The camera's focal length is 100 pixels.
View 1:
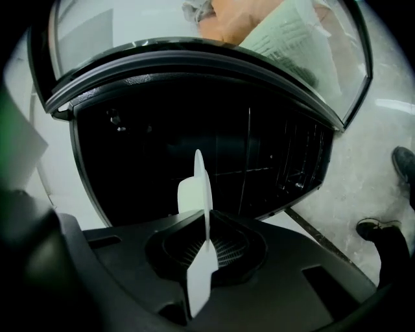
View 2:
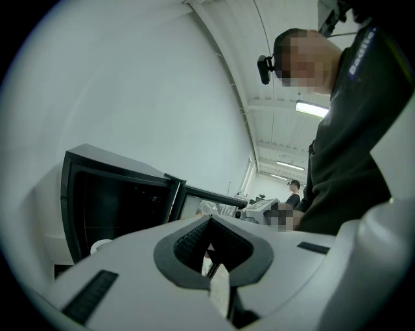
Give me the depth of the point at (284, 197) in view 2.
160 inches.

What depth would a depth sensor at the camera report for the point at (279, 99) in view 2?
59 inches.

